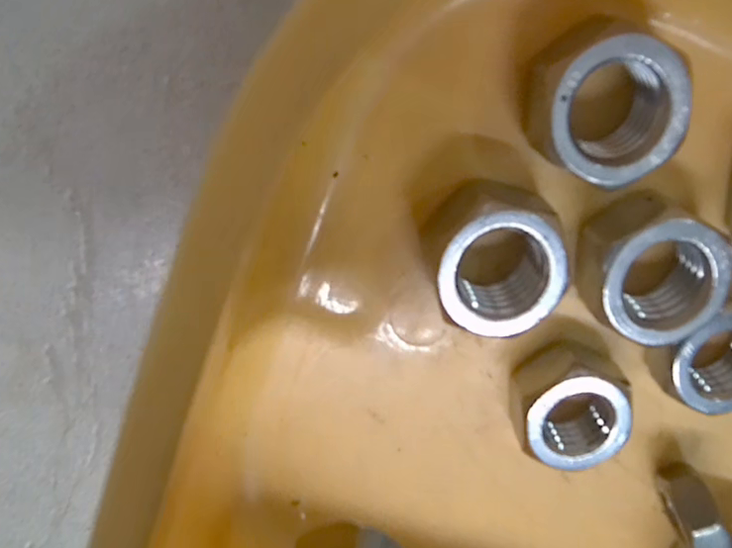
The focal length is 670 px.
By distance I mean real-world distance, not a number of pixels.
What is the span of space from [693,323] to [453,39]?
6.4cm

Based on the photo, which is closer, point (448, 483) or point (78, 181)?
point (78, 181)

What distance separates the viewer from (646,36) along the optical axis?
0.104m

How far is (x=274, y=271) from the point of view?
0.408 feet

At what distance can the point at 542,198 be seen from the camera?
0.120 metres

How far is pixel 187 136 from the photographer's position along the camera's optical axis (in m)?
0.116

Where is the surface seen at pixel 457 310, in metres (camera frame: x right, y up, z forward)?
(0.016, -0.006, 0.118)

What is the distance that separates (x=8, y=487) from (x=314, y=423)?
68mm

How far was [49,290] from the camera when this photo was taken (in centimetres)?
12.7

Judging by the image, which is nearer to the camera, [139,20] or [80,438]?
[139,20]

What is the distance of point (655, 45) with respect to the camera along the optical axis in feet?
0.339

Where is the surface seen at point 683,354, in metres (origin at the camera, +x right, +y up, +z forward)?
(0.059, -0.014, 0.126)

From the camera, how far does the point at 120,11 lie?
107 mm

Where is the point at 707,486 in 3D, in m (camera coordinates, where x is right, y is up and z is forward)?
(0.075, -0.043, 0.151)

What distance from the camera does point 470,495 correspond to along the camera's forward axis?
149 millimetres

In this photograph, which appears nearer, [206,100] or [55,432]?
[206,100]

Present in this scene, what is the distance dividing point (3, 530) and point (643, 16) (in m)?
0.162

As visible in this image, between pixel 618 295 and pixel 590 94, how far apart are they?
33 millimetres

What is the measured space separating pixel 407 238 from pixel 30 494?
0.097 m

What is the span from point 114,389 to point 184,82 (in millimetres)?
61

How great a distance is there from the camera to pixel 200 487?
0.450ft
